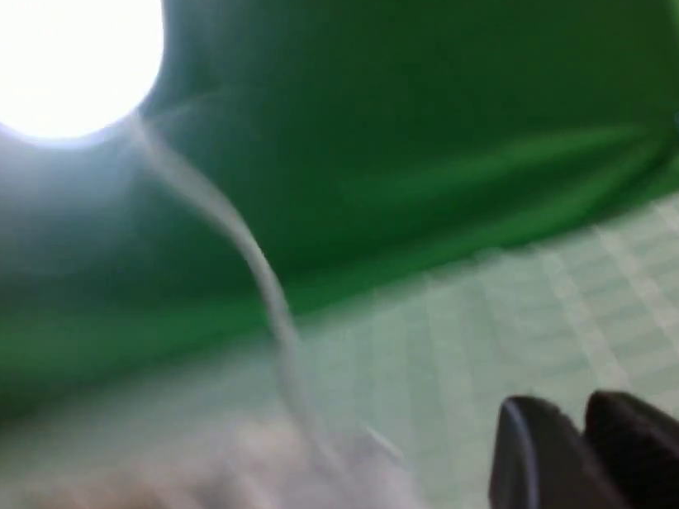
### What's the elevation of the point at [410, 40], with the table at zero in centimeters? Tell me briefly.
It's 20.4 centimetres up.

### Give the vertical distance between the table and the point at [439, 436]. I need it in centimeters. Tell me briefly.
Its height is 0.0 centimetres.

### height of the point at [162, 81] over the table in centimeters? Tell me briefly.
Its height is 26.2 centimetres.

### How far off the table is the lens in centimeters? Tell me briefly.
It's 29.5 centimetres up.

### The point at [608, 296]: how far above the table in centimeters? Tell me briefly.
It's 0.0 centimetres up.

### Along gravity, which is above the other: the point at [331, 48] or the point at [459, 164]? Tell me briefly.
The point at [331, 48] is higher.

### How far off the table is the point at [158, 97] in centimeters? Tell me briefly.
It's 25.1 centimetres up.

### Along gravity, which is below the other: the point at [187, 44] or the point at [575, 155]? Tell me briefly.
The point at [575, 155] is lower.

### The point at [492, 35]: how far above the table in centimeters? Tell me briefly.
Its height is 17.9 centimetres.

